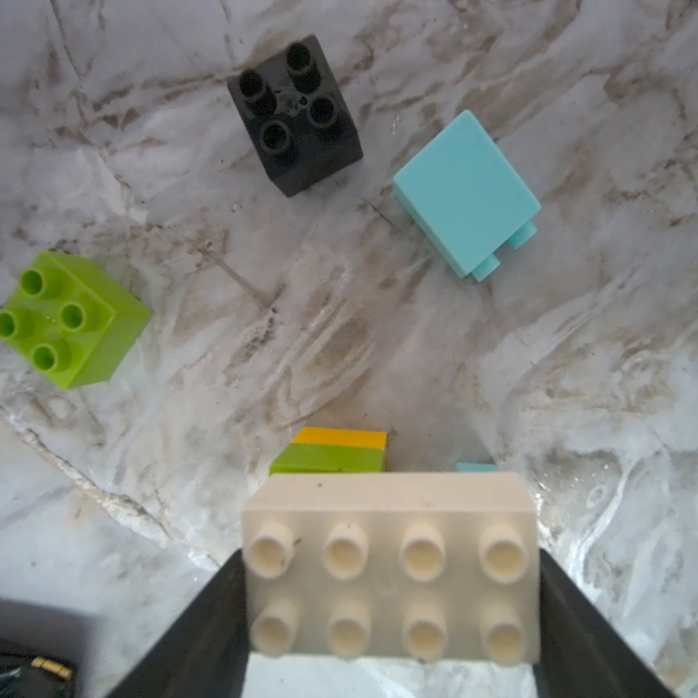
How far off is the black brick at x=296, y=115 from whoever took this picture?
Options: 12.3 cm | 26.2 cm | 5.8 cm
=> 12.3 cm
How far off is the lime brick at x=74, y=320 from whoever took this picture?
Options: 52.8 cm | 12.7 cm | 25.9 cm | 107.5 cm
=> 12.7 cm
How far off is the cream-white eight-stud brick at x=388, y=513 from whoever took this picture?
Options: 4.2 cm | 8.2 cm
=> 8.2 cm
How far off is the light-blue brick at x=467, y=193 from whoever took this picture?
Options: 7.6 cm | 12.6 cm | 20.9 cm
=> 12.6 cm
How far off is the table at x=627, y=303 from whoever took this picture?
Options: 14.1 cm | 27.6 cm
=> 14.1 cm
Edge to edge, how wide is the light-blue brick at x=467, y=193?
Options: 18.7 cm | 6.0 cm | 10.6 cm | 3.4 cm
=> 3.4 cm
